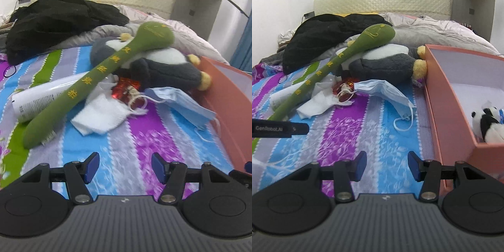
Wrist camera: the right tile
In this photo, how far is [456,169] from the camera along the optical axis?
0.075 m

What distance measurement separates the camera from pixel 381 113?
322mm

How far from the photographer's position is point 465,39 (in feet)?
2.028

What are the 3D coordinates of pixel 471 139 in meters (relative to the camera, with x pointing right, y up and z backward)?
(0.078, -0.013, -0.102)

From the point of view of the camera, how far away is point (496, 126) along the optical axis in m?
0.172

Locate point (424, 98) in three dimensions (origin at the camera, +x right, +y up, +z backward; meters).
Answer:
(0.117, 0.070, -0.342)

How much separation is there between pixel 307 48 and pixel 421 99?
20.90 inches

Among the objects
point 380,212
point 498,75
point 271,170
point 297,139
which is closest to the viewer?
point 380,212

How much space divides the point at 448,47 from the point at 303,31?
66.6cm

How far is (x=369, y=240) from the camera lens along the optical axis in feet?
0.116

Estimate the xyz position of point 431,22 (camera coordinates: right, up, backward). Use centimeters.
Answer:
(40.6, 80.6, -85.0)

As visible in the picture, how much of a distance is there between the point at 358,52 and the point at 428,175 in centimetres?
37.1

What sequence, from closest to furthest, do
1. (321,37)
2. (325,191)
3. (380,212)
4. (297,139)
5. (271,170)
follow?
(380,212), (325,191), (271,170), (297,139), (321,37)

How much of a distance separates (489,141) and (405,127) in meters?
0.160

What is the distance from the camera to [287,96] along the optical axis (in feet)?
1.126

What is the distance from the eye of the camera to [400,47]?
0.352m

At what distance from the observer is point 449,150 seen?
156 mm

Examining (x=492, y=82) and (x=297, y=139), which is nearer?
(x=297, y=139)

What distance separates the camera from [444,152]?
17.8cm

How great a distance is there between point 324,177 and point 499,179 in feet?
0.708

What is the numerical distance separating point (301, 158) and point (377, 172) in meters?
0.151

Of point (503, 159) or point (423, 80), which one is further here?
point (423, 80)

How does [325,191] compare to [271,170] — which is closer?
[325,191]
